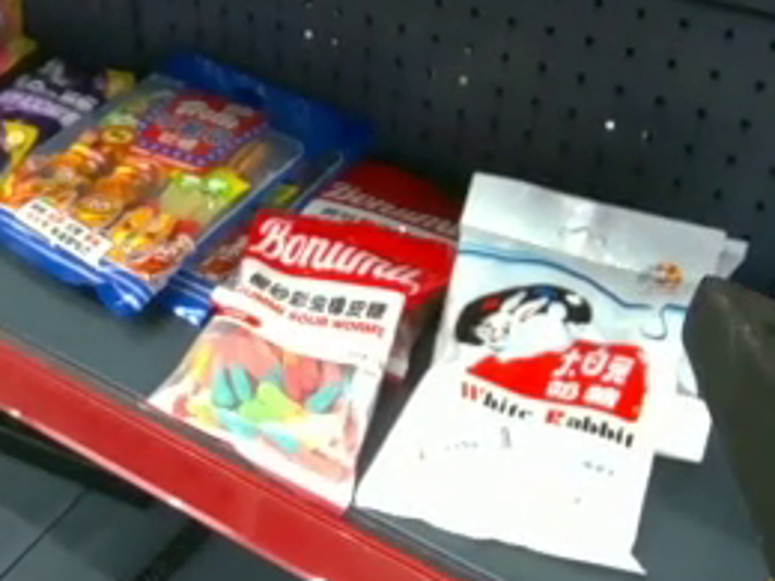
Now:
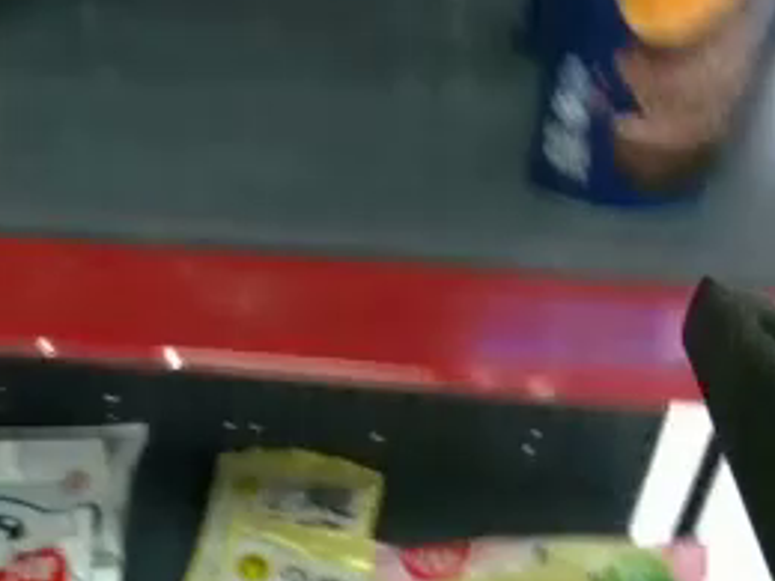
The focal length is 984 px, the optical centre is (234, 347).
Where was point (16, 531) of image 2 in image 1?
[579, 314]
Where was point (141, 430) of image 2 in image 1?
[735, 250]
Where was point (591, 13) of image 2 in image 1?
out of view
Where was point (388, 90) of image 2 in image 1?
out of view
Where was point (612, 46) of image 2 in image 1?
out of view
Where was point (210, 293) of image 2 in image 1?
out of view
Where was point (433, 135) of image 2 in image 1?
out of view
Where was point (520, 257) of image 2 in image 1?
out of view
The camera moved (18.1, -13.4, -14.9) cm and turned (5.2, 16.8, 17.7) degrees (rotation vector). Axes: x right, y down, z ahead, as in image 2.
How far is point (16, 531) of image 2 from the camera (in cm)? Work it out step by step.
Match in image 1: (579, 314)
Lens distortion: small
Corrected for the turn = (579, 314) rotated by (-5.2, -16.8, -17.7) degrees = (270, 347)
Shift in x = 270 - 16 = 254 px
Pixels from centre = 270 - 234 = 36 px
Depth = (focal length * move right - pixels from centre * move ahead) / shift = (984 * 18.1 - 36 * (-14.9)) / 254 = (17810.4 - (-536.4)) / 254 = 18346.8 / 254 = 72.2 cm
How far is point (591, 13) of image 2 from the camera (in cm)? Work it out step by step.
Match in image 1: out of view, so can't triangulate
Depth ~ 30.1 cm
